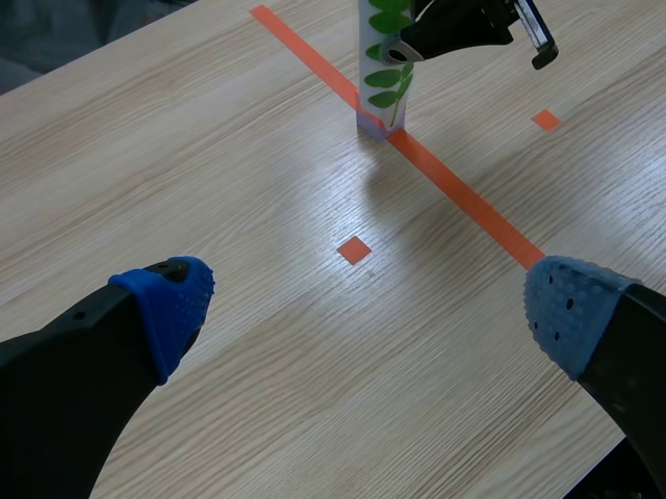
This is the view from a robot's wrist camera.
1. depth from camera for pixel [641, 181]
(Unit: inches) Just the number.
13
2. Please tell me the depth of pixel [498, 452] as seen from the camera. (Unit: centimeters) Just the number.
25
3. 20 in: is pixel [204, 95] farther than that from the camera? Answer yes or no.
no
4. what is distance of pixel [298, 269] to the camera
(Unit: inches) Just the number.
13
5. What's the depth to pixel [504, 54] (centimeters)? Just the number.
40
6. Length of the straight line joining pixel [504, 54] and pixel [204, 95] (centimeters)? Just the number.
30
